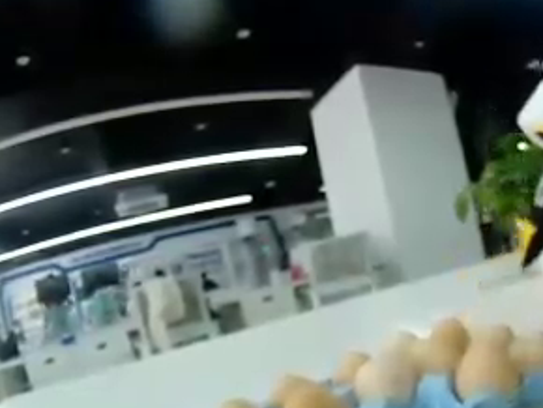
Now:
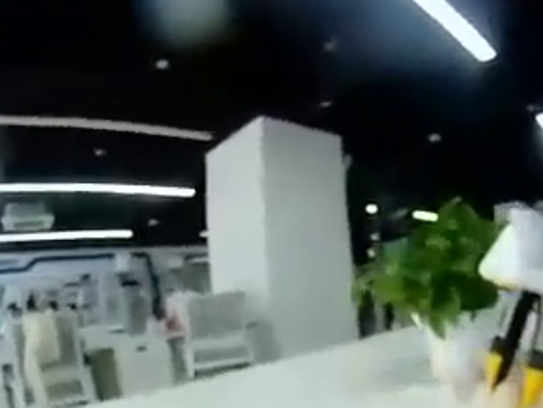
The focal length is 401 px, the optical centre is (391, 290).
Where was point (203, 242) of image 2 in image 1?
[322, 196]
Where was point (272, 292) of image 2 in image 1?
[395, 232]
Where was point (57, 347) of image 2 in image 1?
[181, 306]
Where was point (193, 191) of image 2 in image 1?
[305, 148]
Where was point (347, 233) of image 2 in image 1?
[462, 164]
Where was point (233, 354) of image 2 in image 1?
[357, 292]
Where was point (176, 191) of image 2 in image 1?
[287, 151]
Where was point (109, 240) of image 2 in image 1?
[228, 208]
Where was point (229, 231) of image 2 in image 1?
[345, 179]
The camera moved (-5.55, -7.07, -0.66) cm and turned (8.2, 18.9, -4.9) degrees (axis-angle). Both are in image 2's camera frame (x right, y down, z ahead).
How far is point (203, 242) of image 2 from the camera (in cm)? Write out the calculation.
In image 1: (322, 196)
Lens distortion: too large to triangulate
Estimated depth: about 483.1 cm
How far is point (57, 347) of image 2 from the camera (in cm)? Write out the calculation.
In image 1: (181, 306)
Lens distortion: too large to triangulate
Estimated depth: about 148.0 cm
